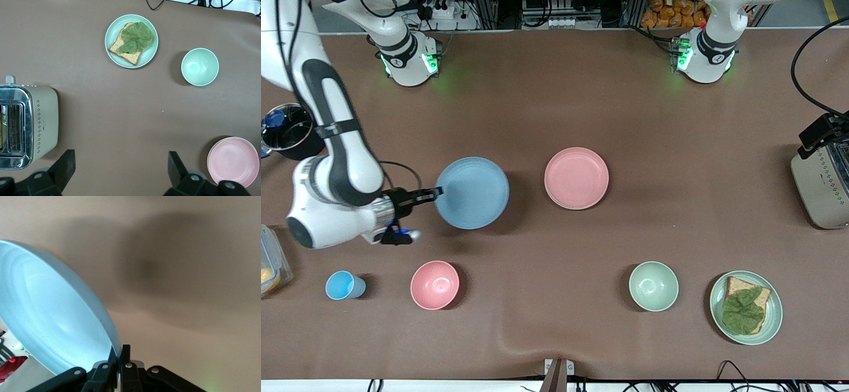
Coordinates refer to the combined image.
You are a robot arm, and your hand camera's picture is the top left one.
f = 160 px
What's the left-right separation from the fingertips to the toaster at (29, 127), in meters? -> Left: 0.288 meters.
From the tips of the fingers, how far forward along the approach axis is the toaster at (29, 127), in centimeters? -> 28.8 centimeters.
